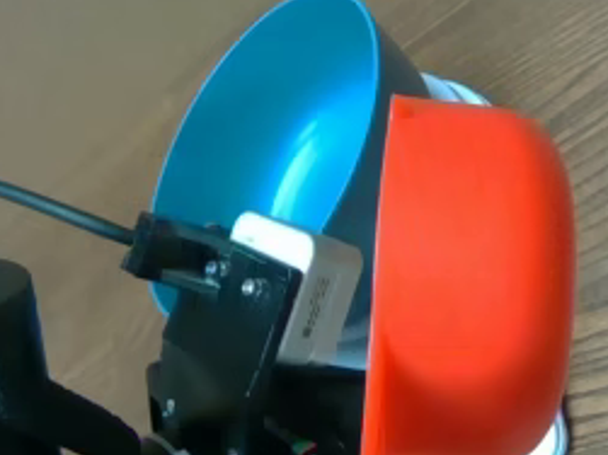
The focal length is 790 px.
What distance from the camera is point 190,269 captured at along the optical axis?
0.258 metres

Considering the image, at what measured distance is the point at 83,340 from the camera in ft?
2.279

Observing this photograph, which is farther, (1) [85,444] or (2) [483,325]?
(1) [85,444]

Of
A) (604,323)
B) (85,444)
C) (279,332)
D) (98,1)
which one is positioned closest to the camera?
(85,444)

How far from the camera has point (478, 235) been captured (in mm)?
92

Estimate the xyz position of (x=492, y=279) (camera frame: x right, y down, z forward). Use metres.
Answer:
(0.023, 0.006, 0.092)

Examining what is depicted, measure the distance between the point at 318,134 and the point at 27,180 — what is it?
55.5 centimetres

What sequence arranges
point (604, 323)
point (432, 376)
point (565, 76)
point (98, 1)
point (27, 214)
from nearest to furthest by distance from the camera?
point (432, 376), point (604, 323), point (565, 76), point (98, 1), point (27, 214)

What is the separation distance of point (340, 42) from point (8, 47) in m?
0.446

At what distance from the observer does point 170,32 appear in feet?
2.297

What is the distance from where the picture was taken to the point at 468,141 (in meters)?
0.098

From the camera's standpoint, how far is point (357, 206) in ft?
0.982

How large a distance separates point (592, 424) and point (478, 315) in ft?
0.751

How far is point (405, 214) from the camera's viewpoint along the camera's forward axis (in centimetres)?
9.3

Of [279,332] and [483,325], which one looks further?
[279,332]

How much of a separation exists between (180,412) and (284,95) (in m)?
0.207

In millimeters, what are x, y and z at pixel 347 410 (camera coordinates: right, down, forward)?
(15, 62, 265)

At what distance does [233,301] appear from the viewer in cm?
25.0

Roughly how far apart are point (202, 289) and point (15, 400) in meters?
0.075

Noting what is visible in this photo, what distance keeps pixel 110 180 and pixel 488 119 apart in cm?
71.9

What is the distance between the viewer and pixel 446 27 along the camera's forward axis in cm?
46.0

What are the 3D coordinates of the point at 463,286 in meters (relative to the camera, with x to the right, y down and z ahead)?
(0.019, 0.007, 0.091)

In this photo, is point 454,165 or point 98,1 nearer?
point 454,165
